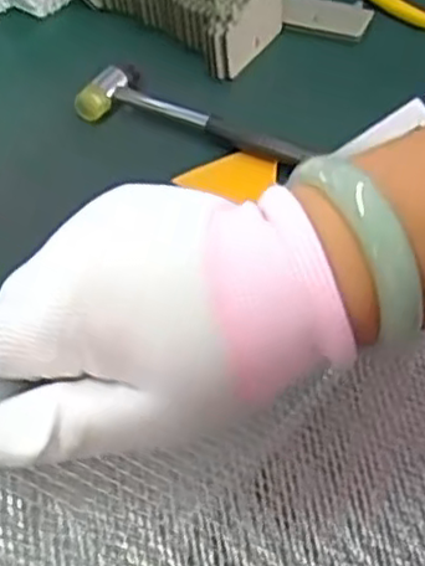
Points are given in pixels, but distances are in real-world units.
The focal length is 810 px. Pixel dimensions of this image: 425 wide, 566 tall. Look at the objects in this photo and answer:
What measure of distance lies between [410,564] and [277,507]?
0.060 metres

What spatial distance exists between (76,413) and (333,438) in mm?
117

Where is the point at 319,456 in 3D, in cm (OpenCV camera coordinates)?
(4.1, 6.7, 31.4)

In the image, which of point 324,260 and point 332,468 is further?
point 332,468

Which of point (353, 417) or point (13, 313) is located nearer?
point (13, 313)

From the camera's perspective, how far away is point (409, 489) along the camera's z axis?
0.329 metres

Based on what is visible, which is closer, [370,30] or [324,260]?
[324,260]

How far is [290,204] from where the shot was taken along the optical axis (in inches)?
10.76

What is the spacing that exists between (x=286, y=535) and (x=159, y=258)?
116mm

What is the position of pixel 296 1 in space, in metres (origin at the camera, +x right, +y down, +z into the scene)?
(0.070, -0.237, 0.694)

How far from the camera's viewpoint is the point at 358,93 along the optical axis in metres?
0.704

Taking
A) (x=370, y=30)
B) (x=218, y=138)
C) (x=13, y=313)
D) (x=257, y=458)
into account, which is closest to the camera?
(x=13, y=313)

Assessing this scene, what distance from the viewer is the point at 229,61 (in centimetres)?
63.7

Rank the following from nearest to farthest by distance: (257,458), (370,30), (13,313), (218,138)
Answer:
1. (13,313)
2. (257,458)
3. (218,138)
4. (370,30)

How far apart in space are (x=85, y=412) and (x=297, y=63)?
1.697 ft

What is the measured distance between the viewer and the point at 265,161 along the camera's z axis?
576mm

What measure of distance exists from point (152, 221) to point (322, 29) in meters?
0.461

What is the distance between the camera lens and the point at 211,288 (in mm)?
258

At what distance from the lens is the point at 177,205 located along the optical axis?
285mm

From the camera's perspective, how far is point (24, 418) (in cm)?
24.3

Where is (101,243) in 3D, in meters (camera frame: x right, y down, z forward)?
(-0.037, -0.013, 0.269)

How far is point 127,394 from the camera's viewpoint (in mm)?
246

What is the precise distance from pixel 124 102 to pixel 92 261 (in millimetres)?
383
